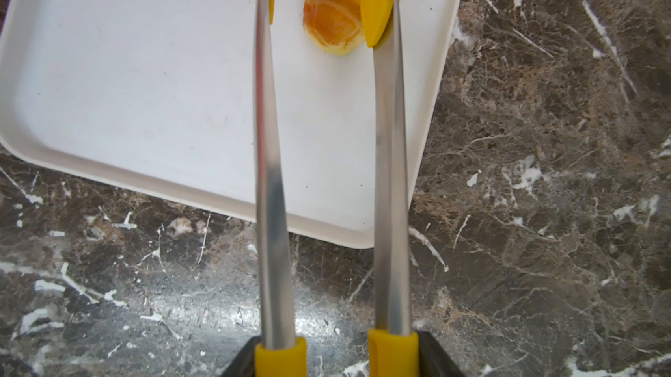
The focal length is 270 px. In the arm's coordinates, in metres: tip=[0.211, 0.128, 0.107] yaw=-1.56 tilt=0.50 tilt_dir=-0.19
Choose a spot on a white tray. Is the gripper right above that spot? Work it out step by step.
White tray: pixel (119, 88)
Spot straight below the gripper: (327, 274)
Offset right in the picture ≈ -0.140 m
Offset up in the picture ≈ 0.119 m
Picture right, in the arm's axes = (cos(yaw), sin(yaw)) = (cos(-1.56), sin(-1.56)) = (0.011, -1.000)
Picture up, in the arm's axes = (-sin(yaw), cos(yaw)) = (1.000, 0.011)
Move = offset right · picture right + offset up · picture up = -0.140 · (0.011, -1.000) + 0.119 · (1.000, 0.011) = (0.117, 0.141) m
Target = tip + move = (0.211, 0.128) + (0.117, 0.141) = (0.328, 0.269) m
Length of the move = √(0.117² + 0.141²) = 0.183 m
Lined up (within 0.02 m)? 0.183 ≥ 0.02, so no
